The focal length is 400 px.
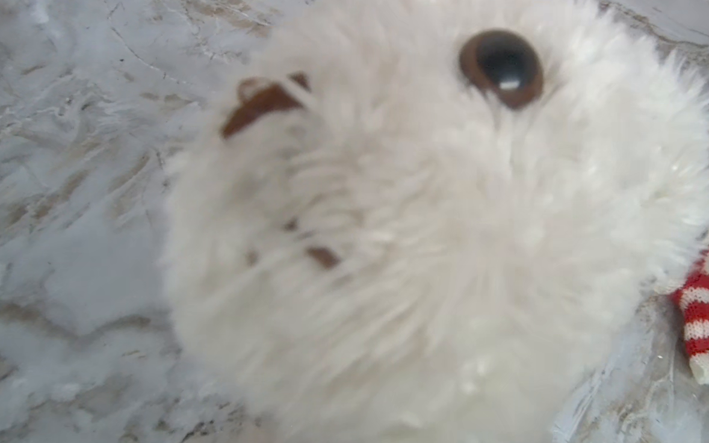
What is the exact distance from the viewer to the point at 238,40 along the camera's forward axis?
281 mm

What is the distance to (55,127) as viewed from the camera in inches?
10.31

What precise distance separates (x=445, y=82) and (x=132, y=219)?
0.734 feet

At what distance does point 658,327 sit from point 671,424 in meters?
0.049

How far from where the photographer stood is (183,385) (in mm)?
214

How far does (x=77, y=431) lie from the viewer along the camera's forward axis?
21.0cm

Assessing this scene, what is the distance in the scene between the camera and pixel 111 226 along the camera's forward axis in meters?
0.241

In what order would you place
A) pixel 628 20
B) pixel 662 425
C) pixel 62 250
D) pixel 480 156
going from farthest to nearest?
pixel 628 20 > pixel 62 250 > pixel 662 425 > pixel 480 156

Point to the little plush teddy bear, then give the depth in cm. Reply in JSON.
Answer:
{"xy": [441, 220], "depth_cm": 5.6}

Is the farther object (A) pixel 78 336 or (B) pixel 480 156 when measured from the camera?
(A) pixel 78 336

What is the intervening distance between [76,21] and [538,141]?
31.8cm

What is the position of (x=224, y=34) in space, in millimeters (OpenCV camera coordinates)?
(-81, -115, 283)

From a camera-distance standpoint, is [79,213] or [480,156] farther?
[79,213]

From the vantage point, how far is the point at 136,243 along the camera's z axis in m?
0.238

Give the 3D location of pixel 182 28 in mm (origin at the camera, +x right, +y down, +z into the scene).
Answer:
(-107, -117, 285)

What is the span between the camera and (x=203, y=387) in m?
0.213

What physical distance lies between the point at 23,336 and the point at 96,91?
0.426ft

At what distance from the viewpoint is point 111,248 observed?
0.237 m
